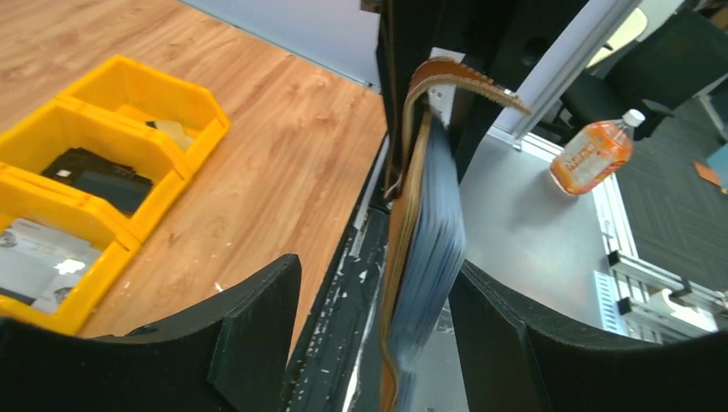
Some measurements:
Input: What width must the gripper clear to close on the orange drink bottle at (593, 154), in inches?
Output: About 4 inches.
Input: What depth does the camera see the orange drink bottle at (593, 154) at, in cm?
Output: About 75 centimetres.
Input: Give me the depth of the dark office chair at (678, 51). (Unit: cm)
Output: About 207 centimetres.
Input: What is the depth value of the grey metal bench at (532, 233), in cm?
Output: About 72 centimetres.
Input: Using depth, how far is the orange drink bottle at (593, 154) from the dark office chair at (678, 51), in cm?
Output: About 200 centimetres.
